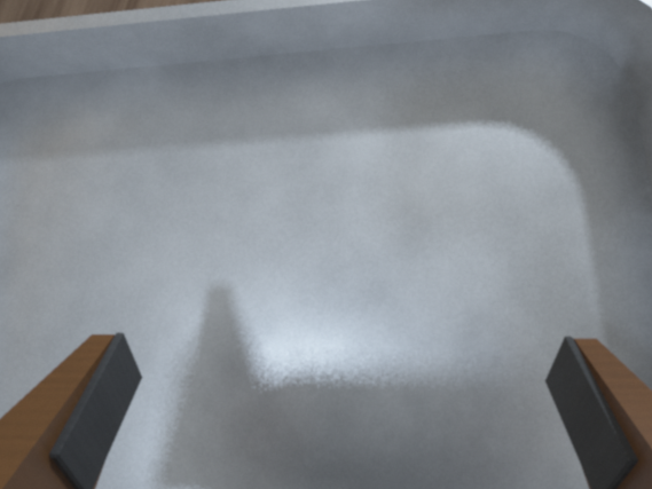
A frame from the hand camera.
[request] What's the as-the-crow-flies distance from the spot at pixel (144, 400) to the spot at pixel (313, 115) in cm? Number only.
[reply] 10.2
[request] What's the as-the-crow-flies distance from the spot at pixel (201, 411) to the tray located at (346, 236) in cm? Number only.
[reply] 6.7
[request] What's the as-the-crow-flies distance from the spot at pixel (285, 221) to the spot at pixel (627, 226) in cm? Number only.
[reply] 10.1
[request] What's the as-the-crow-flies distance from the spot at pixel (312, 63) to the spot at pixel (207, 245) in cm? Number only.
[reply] 6.9
